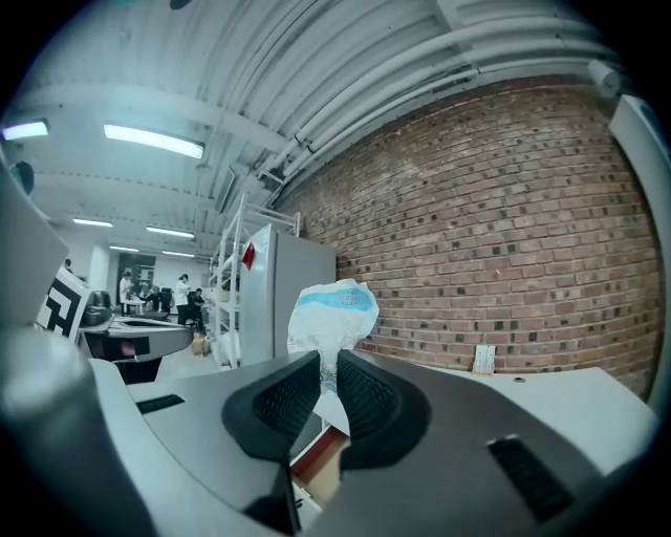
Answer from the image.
Checking: how far is the surface at x=281, y=201 from my camera right now, in feet? Roughly is fine. Just the number. -> 7
In this picture, how far from the camera is the surface at x=225, y=165, in feet? Roughly is fine. Just the number. -> 6
Give me the direct distance from the surface at x=220, y=222 to the surface at x=312, y=328. (Unit: feet) Roughly is fine. Just the number. -> 14
What is the distance between the camera and the surface at x=380, y=236, in feet? Roughly is fine. Just the number. -> 3
What's the distance from my viewpoint to the surface at x=220, y=222, in feet? Roughly is fine. Just the number. -> 11
I'd like the distance from the camera to the surface at x=261, y=177. (Unit: feet) Roughly is fine. Just the number. -> 6
